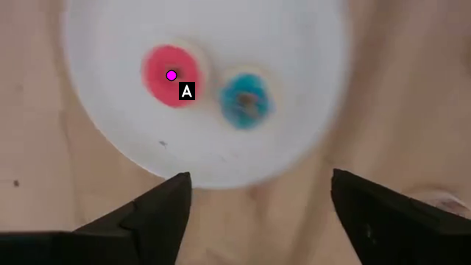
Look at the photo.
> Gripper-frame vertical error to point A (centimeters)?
In the wrist camera image, the vertical offset of point A from the gripper's pointing line is 3.4 cm up.
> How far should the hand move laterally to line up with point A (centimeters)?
With respect to the gripper tips, the lateral displacement of point A is 6.6 cm left.
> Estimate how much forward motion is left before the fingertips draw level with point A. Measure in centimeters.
In the gripper's forward direction, the gap from the tips to point A measures 10.9 cm.
